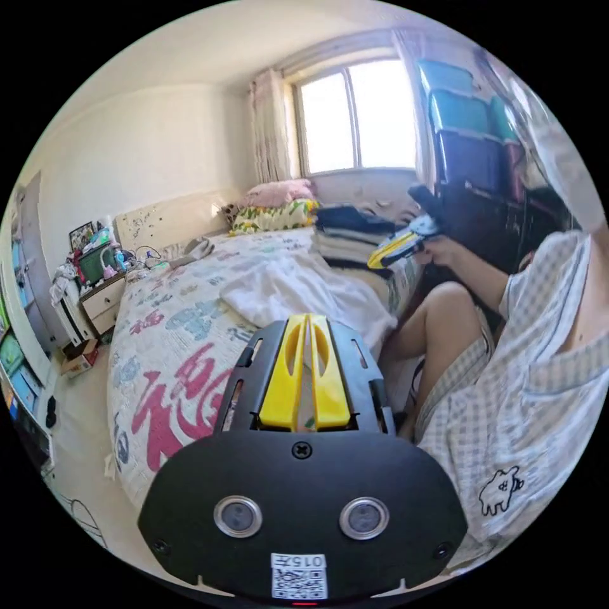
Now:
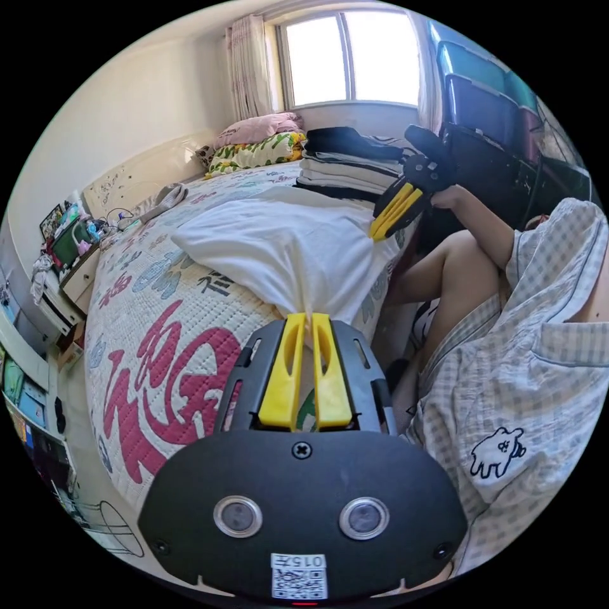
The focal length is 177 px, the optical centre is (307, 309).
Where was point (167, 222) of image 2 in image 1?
[196, 273]
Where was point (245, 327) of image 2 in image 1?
hidden
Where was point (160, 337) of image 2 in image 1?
[197, 366]
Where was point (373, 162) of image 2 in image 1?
[370, 236]
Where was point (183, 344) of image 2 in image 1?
[216, 373]
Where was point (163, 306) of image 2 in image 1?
[197, 345]
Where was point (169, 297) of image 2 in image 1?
[202, 339]
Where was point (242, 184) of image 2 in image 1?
[262, 248]
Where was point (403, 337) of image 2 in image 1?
[403, 390]
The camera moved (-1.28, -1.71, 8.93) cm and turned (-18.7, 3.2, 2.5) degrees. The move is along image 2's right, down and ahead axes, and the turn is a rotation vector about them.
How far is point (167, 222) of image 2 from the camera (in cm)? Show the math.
Match in image 1: (196, 273)
Lens distortion: too large to triangulate
Estimated depth ≈ 53.7 cm
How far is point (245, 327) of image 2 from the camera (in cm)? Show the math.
Match in image 1: hidden, so can't triangulate
Estimated depth ≈ 19.7 cm
